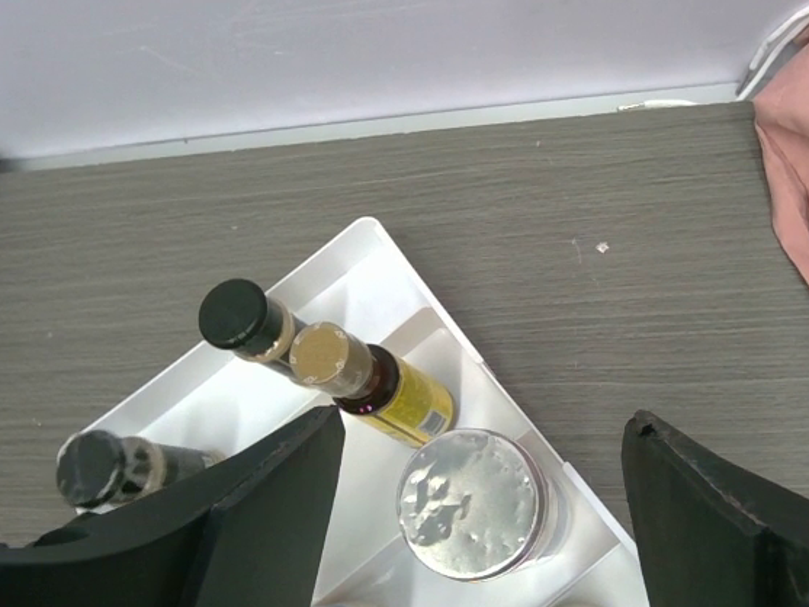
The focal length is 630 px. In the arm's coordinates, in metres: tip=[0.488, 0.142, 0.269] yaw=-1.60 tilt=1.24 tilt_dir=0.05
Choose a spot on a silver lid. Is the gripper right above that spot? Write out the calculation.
Silver lid: pixel (472, 485)
Going straight down, the gripper lands at: (533, 482)
Offset right in the picture ≈ -0.023 m
Offset up in the picture ≈ -0.001 m
Picture right, in the arm's axes = (cos(yaw), sin(yaw)) = (cos(-1.60), sin(-1.60)) = (-0.029, -1.000)
Picture up, in the arm's axes = (-sin(yaw), cos(yaw)) = (1.000, -0.029)
Move = offset right × picture right + offset up × picture up = -0.023 × (-0.029, -1.000) + (-0.001) × (1.000, -0.029) = (0.000, 0.023) m
Target = tip + move = (0.488, 0.142) + (0.000, 0.023) = (0.488, 0.165) m
Length of the move = √(0.000² + 0.023²) = 0.023 m
Lined up (within 0.02 m)? 0.023 ≥ 0.02, so no
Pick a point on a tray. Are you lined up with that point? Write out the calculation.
Tray: pixel (217, 401)
Going straight down, the gripper lands at: (533, 482)
Offset right in the picture ≈ -0.245 m
Offset up in the picture ≈ 0.085 m
Picture right, in the arm's axes = (cos(yaw), sin(yaw)) = (cos(-1.60), sin(-1.60)) = (-0.029, -1.000)
Picture up, in the arm's axes = (-sin(yaw), cos(yaw)) = (1.000, -0.029)
Move = offset right × picture right + offset up × picture up = -0.245 × (-0.029, -1.000) + 0.085 × (1.000, -0.029) = (0.092, 0.243) m
Target = tip + move = (0.488, 0.142) + (0.092, 0.243) = (0.580, 0.385) m
Length of the move = √(0.092² + 0.243²) = 0.260 m
Lined up (within 0.02 m)? 0.260 ≥ 0.02, so no
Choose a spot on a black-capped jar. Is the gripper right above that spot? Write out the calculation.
Black-capped jar: pixel (250, 326)
Going straight down, the gripper lands at: (533, 482)
Offset right in the picture ≈ -0.156 m
Offset up in the picture ≈ 0.093 m
Picture right, in the arm's axes = (cos(yaw), sin(yaw)) = (cos(-1.60), sin(-1.60)) = (-0.029, -1.000)
Picture up, in the arm's axes = (-sin(yaw), cos(yaw)) = (1.000, -0.029)
Move = offset right × picture right + offset up × picture up = -0.156 × (-0.029, -1.000) + 0.093 × (1.000, -0.029) = (0.098, 0.153) m
Target = tip + move = (0.488, 0.142) + (0.098, 0.153) = (0.586, 0.295) m
Length of the move = √(0.098² + 0.153²) = 0.182 m
Lined up (within 0.02 m)? 0.182 ≥ 0.02, so no
